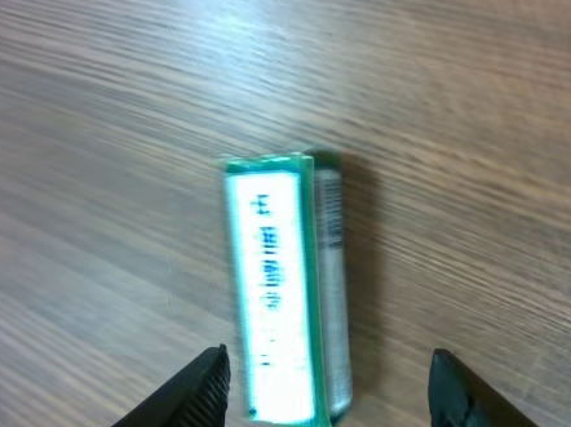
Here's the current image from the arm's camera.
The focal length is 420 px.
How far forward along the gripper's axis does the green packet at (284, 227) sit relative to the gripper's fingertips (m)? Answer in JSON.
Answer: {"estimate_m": 0.045}
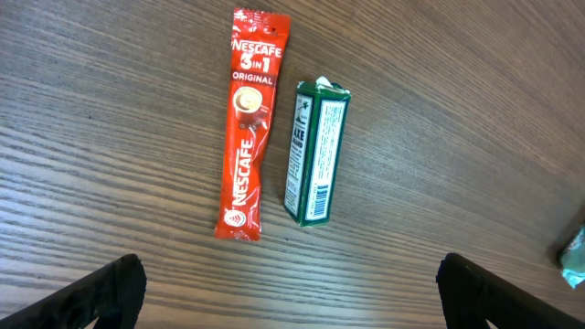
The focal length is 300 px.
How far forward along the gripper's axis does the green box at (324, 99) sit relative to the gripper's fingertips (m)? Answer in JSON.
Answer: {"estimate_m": 0.111}
